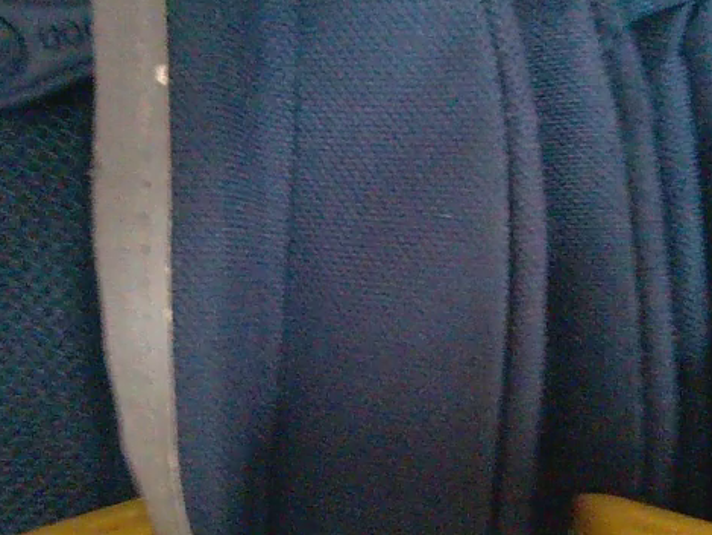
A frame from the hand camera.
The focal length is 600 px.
Question: Tell me how far into the scene point [137, 414] sits, measured from the camera.
Answer: around 75 millimetres

Question: please estimate depth for point [214, 146]
Answer: around 82 millimetres

Question: need distance point [639, 177] to point [3, 78]
Answer: around 94 millimetres

Question: Guess how far point [436, 348] is from the lens.
Answer: around 88 millimetres

